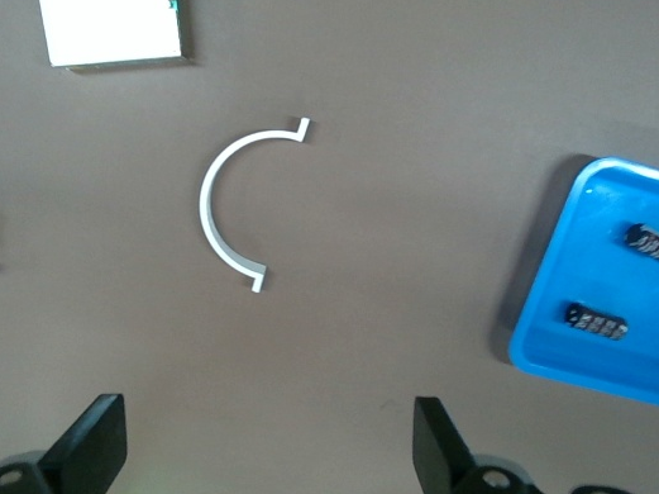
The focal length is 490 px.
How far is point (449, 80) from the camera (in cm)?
53.0
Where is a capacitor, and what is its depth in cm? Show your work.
Location: (583, 319)
Endpoints: (565, 312), (626, 332)
Size in pixels = √((626 - 565)² + (332 - 312)²) = 64 px
True size ≈ 7.3 cm
Distance = focal length · true size / size in pixels = 490 · 7.3 / 64 = 55.9 cm
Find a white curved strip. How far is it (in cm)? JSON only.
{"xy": [229, 256], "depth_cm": 54.7}
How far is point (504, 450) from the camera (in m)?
0.641
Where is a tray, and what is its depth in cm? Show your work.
Location: (590, 269)
Endpoints: (602, 391), (656, 170)
Size in pixels = √((656 - 602)² + (391 - 170)²) = 228 px
True size ≈ 26.3 cm
Distance = focal length · true size / size in pixels = 490 · 26.3 / 228 = 56.5 cm
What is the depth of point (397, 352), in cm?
60.4
